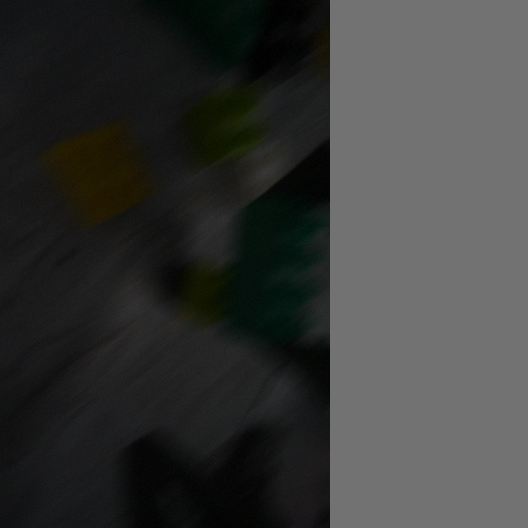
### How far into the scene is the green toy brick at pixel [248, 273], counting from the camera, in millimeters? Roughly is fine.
77mm

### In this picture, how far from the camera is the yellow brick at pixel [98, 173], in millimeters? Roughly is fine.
79mm

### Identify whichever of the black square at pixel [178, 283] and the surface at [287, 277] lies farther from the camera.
the black square at pixel [178, 283]

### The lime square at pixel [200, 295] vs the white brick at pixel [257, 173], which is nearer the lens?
the lime square

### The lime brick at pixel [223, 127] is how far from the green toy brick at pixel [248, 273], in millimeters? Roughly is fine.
83mm

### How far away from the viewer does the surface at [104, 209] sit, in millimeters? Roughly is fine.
80mm

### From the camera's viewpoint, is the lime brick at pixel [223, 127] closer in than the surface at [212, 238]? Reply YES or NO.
YES

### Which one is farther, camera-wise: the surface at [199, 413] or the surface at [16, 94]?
the surface at [199, 413]

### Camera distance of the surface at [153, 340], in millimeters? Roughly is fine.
129mm

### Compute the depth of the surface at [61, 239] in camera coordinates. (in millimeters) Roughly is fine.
93mm

